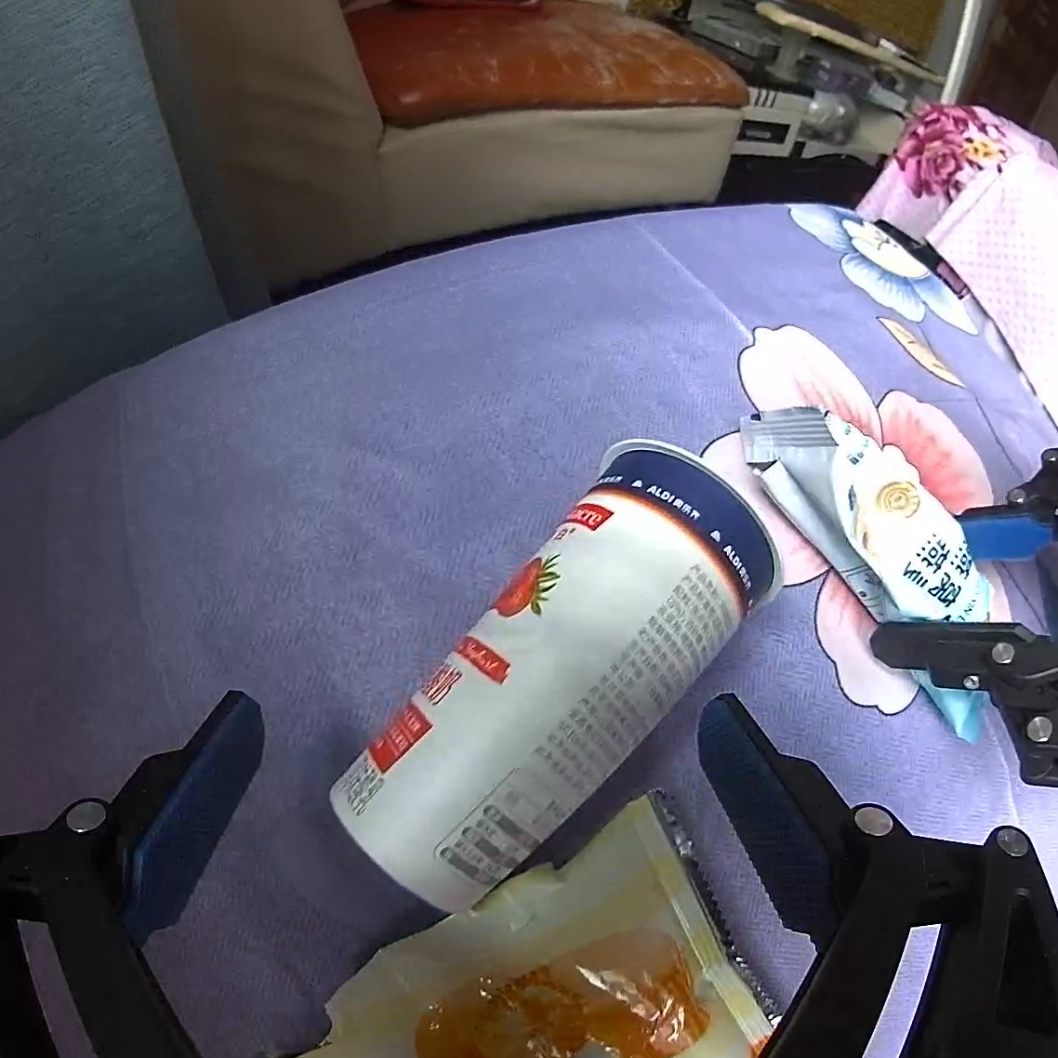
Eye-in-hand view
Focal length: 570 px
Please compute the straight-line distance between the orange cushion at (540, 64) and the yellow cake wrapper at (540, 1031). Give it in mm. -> 893 millimetres or so.
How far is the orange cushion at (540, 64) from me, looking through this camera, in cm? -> I'd estimate 56.0 centimetres.
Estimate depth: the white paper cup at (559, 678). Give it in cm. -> Roughly 11.0 centimetres.
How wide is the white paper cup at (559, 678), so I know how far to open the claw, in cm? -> About 4.5 centimetres, judging by the image.
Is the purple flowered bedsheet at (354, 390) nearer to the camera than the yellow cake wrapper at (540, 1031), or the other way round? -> The yellow cake wrapper is closer.
